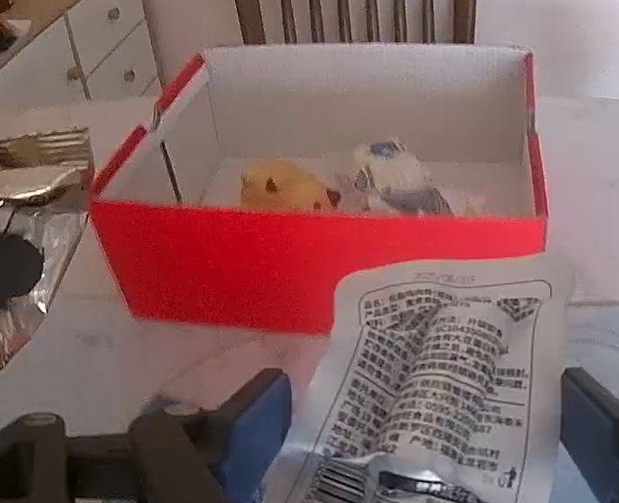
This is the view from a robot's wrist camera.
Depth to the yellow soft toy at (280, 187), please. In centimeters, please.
roughly 47.5 cm
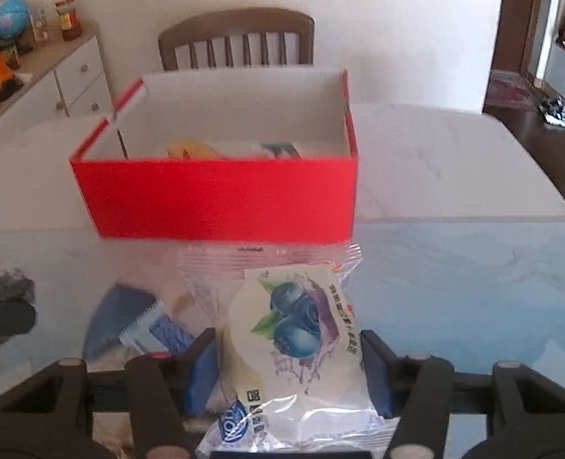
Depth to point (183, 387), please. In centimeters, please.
roughly 9.6 cm
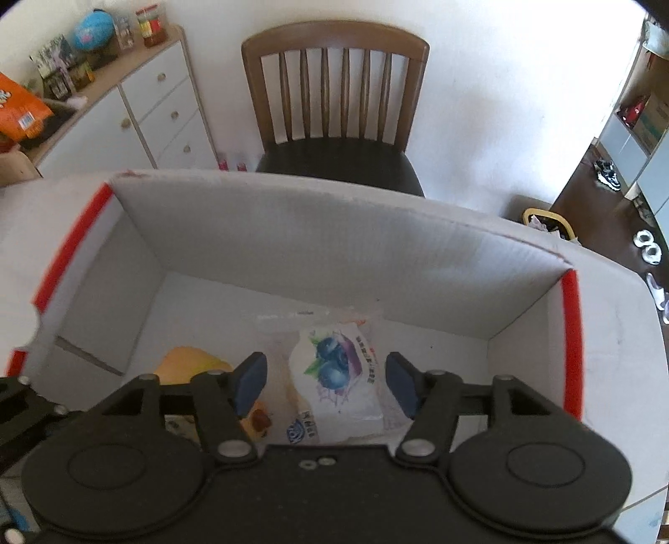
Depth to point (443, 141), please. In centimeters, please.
roughly 84.5 cm
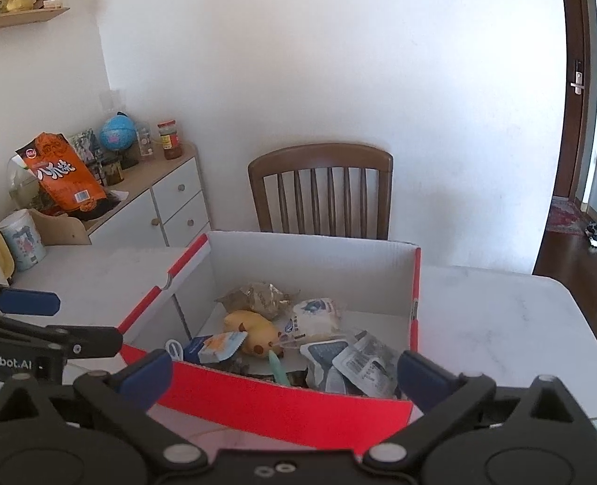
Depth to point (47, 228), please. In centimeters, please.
roughly 71.0 cm
